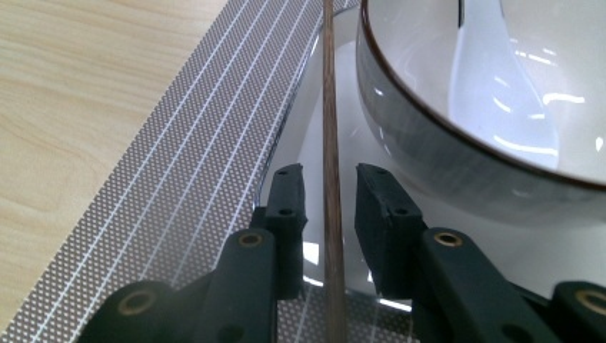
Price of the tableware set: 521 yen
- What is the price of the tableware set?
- 521 yen
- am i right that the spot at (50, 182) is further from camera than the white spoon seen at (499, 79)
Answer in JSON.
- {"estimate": true}
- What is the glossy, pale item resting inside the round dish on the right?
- It is a white spoon.
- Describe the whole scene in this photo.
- A black two-fingered gripper is positioned around a long, thin dark wooden stick. To the right, a bowl with a brown rim holds a white spoon and sits on a pale, shiny plate or tray. Underneath is a grey patterned mat with white lines, on a light wood-grain surface.
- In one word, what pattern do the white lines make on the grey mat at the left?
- Stripes
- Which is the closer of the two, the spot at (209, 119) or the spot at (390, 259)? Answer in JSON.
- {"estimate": "spot at (390, 259)"}
